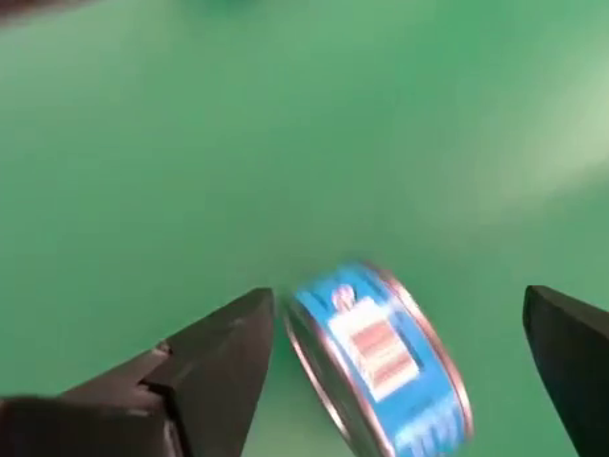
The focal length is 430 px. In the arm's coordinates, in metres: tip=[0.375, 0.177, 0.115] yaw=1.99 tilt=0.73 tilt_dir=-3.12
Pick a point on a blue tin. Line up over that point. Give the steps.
Blue tin: at (379, 363)
Spot straight below the gripper: (353, 321)
Error right in the image ≈ 0.008 m
Error up in the image ≈ -0.012 m
Image right, in the arm's axes = (cos(yaw), sin(yaw)) = (cos(1.99), sin(1.99)) = (-0.407, 0.913)
Image up, in the arm's axes = (-sin(yaw), cos(yaw)) = (-0.913, -0.407)
Move = error right * image right + error up * image up = 0.008 * (-0.407, 0.913) + (-0.012) * (-0.913, -0.407) = (0.008, 0.012) m
Target = tip + move = (0.375, 0.177) + (0.008, 0.012) = (0.383, 0.189) m
Distance to move = sqrt(0.008^2 + 0.012^2) = 0.014 m
Already lined up (within 0.02 m)? 0.014 < 0.02, so yes
